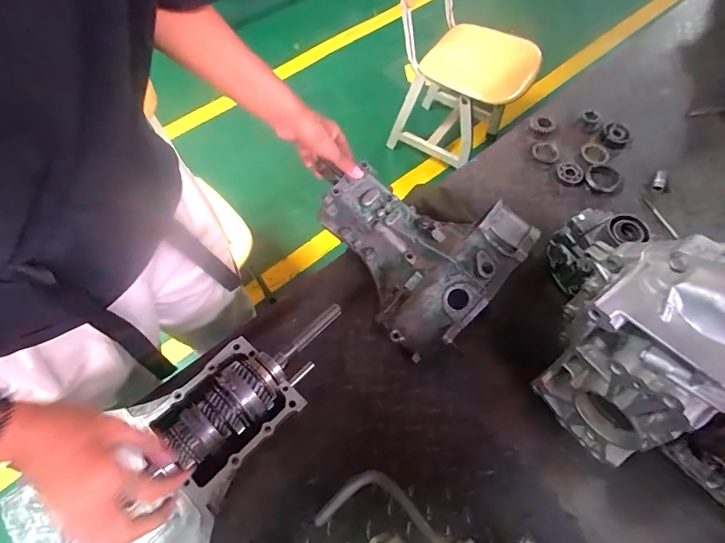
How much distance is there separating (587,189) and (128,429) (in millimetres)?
888

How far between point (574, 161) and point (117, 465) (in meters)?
0.94

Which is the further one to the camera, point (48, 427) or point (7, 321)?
point (7, 321)

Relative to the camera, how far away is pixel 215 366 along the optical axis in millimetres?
583

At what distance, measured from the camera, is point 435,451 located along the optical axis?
0.64 m

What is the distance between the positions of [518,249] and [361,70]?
182.9 cm

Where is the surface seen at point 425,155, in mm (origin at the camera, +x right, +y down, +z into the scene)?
(280, -512, 1843)

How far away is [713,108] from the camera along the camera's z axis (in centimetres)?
105.1

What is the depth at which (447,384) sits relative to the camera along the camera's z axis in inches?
26.95

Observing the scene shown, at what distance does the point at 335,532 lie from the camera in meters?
0.58

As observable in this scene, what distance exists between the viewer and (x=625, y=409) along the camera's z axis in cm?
48.4

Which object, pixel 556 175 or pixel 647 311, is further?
pixel 556 175

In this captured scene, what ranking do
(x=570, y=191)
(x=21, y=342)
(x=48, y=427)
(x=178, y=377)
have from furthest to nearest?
(x=570, y=191)
(x=178, y=377)
(x=21, y=342)
(x=48, y=427)

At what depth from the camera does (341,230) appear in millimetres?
720

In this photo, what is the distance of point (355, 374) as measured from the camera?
68.2cm

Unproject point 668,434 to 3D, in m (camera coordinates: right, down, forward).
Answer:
(0.326, 0.174, 0.444)

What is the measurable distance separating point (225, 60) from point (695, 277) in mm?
574

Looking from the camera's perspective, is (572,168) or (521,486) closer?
(521,486)

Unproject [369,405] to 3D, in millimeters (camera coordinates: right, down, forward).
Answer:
(11, 214, 665)

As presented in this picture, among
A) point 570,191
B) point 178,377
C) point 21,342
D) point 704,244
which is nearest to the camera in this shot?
point 704,244

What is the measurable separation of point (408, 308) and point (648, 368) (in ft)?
1.05

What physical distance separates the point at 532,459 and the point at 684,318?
0.33 meters

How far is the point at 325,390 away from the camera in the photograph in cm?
66.5
